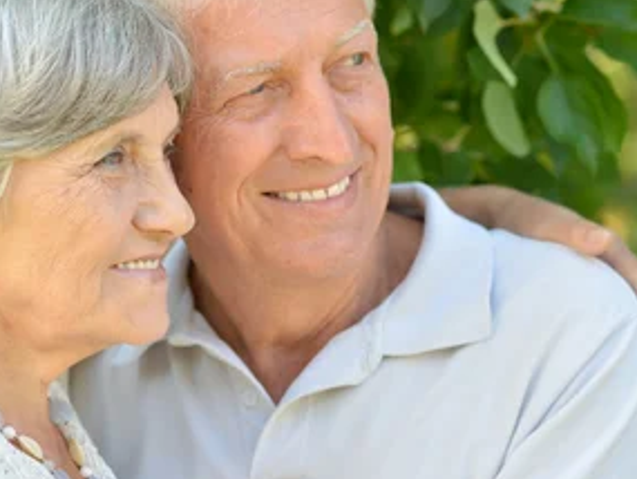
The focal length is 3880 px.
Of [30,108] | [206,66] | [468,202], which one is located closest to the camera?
[30,108]

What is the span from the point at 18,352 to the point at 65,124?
1.07ft

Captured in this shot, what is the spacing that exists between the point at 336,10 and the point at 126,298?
57 centimetres

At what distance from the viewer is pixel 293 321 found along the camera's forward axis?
4.25 meters

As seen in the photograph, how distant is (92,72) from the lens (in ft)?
11.2

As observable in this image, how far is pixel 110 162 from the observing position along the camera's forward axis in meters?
3.54

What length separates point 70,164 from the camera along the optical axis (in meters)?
3.43

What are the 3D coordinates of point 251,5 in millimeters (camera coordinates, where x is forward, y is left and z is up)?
(3927, 68, 236)

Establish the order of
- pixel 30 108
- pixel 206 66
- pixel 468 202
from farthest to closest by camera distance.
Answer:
pixel 468 202 > pixel 206 66 > pixel 30 108

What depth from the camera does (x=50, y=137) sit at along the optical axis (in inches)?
132

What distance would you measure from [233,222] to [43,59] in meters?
0.78

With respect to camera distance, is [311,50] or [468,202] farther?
[468,202]

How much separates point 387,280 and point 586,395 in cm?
51

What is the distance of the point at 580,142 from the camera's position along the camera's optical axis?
4539 mm

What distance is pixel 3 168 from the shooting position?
335cm

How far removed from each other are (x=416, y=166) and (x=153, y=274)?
1.26 m

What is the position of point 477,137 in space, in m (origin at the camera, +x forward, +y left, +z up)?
(4.89, -0.20, 0.13)

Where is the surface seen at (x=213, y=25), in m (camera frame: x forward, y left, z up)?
(3.92, 0.11, 0.22)

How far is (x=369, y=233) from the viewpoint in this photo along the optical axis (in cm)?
415

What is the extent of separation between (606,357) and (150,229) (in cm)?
65

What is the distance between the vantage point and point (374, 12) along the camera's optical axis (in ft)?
14.8

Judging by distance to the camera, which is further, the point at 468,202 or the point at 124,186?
the point at 468,202
